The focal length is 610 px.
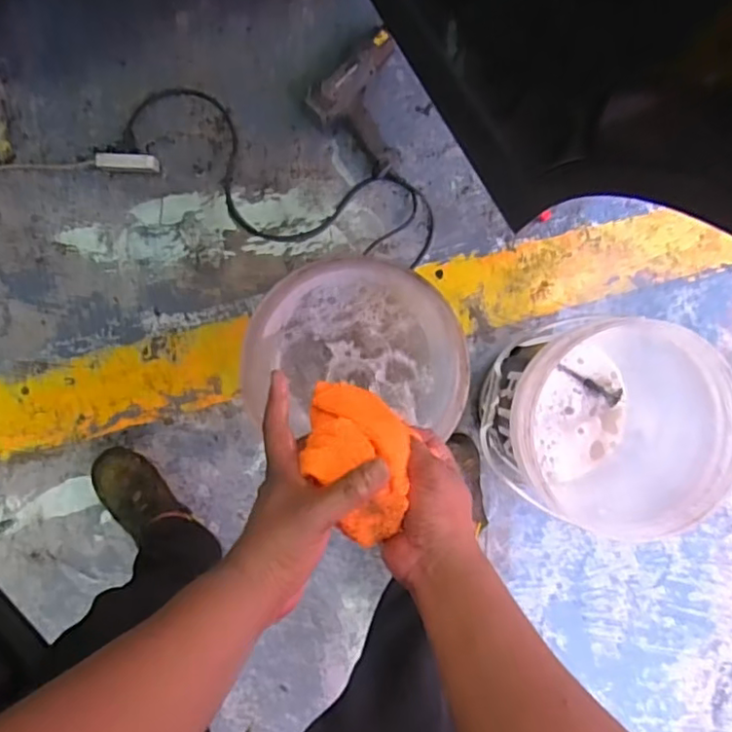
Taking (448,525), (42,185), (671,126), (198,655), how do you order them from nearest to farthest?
(198,655)
(448,525)
(671,126)
(42,185)

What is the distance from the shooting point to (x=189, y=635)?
361mm

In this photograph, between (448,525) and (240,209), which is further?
(240,209)

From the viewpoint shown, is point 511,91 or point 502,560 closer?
point 511,91

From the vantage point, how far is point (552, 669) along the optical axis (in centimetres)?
39.8

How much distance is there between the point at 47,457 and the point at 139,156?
58.2 cm

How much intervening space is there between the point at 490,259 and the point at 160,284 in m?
0.620

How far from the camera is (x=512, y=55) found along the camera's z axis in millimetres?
805

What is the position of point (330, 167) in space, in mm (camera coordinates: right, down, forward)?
(-66, -366, 1132)

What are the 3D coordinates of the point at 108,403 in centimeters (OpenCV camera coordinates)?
(-48.3, 7.0, 115.0)

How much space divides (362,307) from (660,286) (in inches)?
23.38

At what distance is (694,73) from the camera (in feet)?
2.133

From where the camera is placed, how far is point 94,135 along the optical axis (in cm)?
112.0

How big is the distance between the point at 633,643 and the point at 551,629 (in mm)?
167

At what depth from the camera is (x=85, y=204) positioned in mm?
1128

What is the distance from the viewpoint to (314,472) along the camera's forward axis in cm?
44.5

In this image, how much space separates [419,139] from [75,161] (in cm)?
63.2

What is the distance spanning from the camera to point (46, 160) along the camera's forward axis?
112.1 centimetres

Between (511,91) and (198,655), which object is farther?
(511,91)

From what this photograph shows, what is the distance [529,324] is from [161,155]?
0.756 meters

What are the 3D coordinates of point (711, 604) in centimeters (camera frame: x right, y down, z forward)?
(68.2, 47.3, 121.3)

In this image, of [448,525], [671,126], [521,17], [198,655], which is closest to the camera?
[198,655]

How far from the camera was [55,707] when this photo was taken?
0.298 metres
